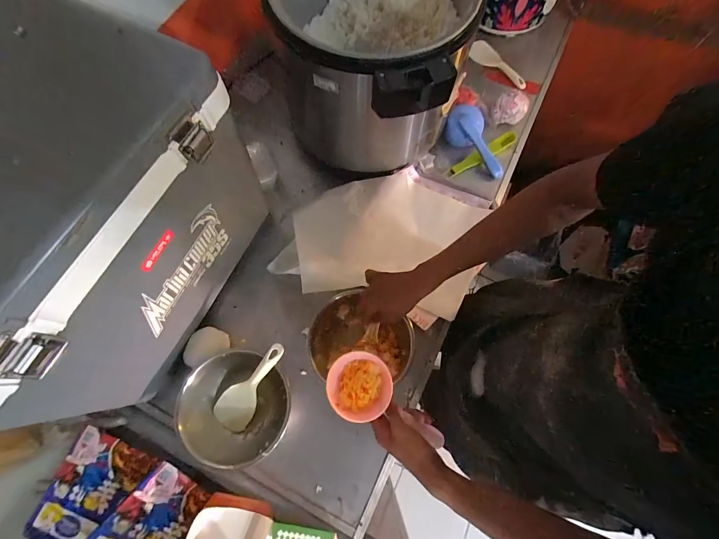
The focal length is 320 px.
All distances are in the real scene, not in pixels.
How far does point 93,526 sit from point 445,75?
89.7 centimetres

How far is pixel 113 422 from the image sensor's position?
57.6 centimetres

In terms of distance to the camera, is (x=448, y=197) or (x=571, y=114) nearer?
(x=448, y=197)

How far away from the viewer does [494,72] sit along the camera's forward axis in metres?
0.87

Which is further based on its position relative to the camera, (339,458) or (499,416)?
(339,458)

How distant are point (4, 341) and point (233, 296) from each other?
387 millimetres

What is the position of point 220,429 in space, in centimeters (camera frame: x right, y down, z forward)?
(-24.6, 28.4, 56.8)

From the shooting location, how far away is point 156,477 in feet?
1.70

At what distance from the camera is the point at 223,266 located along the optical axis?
0.68 m

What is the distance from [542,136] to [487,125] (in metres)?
0.34

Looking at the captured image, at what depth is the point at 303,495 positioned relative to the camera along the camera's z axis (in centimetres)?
57.1

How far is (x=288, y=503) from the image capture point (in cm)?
56.1

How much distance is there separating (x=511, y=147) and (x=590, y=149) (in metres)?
0.49

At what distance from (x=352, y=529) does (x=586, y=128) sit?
123.8cm

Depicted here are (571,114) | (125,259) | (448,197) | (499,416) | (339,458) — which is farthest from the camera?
(571,114)

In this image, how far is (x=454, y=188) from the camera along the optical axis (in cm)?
75.4

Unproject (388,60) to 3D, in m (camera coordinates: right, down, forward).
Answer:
(0.043, -0.309, 0.474)

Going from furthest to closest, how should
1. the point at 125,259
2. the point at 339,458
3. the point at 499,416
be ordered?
the point at 339,458, the point at 499,416, the point at 125,259

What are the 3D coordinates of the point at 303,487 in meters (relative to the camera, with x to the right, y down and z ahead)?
(-0.101, 0.390, 0.575)

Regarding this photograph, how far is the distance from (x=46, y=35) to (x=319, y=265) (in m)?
0.48

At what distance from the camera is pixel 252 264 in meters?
0.72

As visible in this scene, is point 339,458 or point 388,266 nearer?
point 339,458

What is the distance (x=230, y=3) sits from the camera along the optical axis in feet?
2.44
